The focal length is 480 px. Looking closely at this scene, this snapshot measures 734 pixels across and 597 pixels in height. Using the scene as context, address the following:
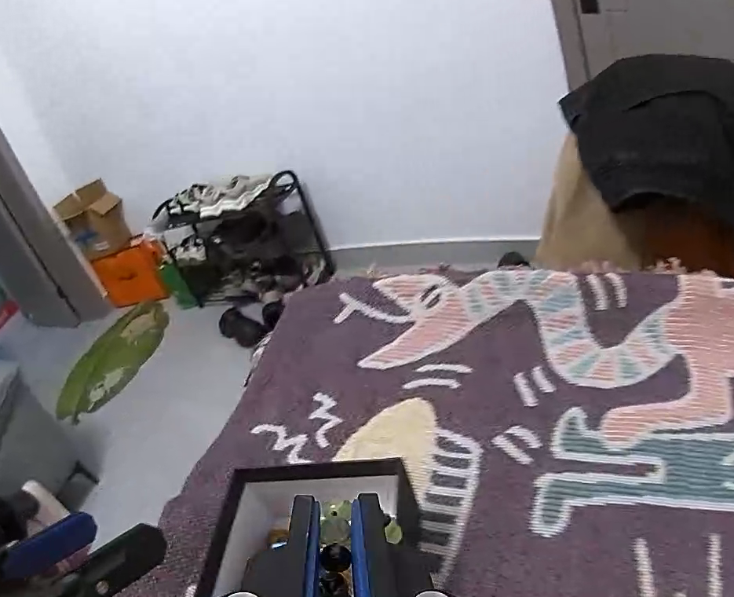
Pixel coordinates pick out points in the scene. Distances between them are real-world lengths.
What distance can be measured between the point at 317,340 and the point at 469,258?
1.497m

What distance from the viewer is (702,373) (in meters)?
0.294

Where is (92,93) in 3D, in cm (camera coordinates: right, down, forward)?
(-119.6, -99.3, 180.1)

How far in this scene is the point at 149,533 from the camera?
0.164 meters

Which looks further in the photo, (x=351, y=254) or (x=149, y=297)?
(x=149, y=297)

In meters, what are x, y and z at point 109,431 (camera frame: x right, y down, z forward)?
(-0.987, 0.480, 1.613)

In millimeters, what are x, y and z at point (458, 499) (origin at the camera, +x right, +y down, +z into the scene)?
(58, 121, 275)

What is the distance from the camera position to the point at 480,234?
1791 mm

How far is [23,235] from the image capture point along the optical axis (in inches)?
87.00

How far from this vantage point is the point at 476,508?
0.267m

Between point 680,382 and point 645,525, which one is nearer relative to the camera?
point 645,525

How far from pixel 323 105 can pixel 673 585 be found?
169.3 centimetres

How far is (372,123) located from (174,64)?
0.820 m

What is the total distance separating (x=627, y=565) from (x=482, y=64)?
149.4cm

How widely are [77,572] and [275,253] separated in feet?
5.653

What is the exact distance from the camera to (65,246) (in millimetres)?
2231

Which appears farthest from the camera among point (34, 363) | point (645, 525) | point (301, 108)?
point (34, 363)

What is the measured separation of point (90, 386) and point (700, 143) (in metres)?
2.283

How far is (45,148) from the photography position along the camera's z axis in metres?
2.073

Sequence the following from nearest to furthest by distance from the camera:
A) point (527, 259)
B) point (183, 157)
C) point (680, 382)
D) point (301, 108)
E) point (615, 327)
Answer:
point (680, 382) < point (615, 327) < point (301, 108) < point (527, 259) < point (183, 157)

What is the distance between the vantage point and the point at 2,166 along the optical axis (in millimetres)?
1919

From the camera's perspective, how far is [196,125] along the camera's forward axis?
180.5 cm

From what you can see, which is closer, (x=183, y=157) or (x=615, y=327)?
(x=615, y=327)
